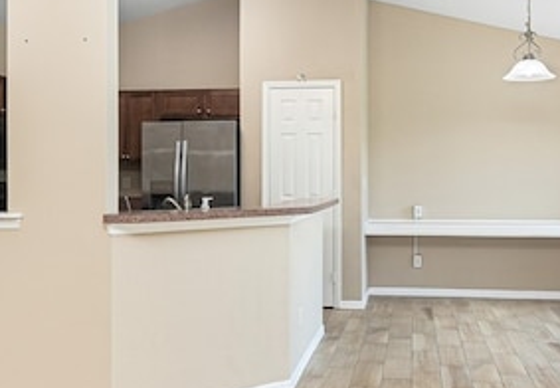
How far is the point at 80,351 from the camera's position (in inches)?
141

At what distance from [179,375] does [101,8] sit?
1.80 meters

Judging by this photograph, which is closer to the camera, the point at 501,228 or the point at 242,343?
the point at 242,343

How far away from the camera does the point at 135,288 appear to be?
365 cm

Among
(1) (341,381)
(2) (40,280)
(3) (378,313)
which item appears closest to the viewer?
(2) (40,280)

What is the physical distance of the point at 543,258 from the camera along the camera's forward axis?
24.6 feet

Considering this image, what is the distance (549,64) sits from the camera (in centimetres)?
739

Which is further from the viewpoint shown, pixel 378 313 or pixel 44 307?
pixel 378 313

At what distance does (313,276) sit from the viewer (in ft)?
17.4

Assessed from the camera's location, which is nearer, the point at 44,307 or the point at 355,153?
the point at 44,307

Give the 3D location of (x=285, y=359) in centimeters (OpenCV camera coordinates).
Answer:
(3, 90, 430)

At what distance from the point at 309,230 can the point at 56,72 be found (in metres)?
2.14

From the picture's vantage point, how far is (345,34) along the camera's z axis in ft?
22.4

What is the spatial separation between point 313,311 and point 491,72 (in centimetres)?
336

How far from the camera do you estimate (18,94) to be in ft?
11.8

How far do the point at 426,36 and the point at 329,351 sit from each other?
3.54 meters

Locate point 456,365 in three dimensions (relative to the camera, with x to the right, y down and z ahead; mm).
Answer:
(1106, 1076, 4986)

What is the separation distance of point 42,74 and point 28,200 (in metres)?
0.60

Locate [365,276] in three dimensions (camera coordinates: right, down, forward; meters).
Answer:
(0.78, 0.76, 7.27)

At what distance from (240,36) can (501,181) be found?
2833mm

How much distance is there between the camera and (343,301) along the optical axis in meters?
7.00

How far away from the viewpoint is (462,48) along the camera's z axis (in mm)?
7474

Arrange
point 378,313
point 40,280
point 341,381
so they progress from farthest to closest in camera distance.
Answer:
point 378,313 → point 341,381 → point 40,280
